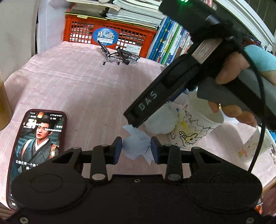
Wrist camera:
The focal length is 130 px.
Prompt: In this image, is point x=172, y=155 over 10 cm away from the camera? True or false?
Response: false

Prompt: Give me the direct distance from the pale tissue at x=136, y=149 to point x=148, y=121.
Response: 6.8 cm

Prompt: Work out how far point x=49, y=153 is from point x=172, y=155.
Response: 15.0 cm

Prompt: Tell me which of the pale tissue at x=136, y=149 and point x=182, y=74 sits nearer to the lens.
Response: point x=182, y=74

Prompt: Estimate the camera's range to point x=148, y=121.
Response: 20.8 cm

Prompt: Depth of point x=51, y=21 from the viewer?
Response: 30.5 cm

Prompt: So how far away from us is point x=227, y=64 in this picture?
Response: 8.7 cm

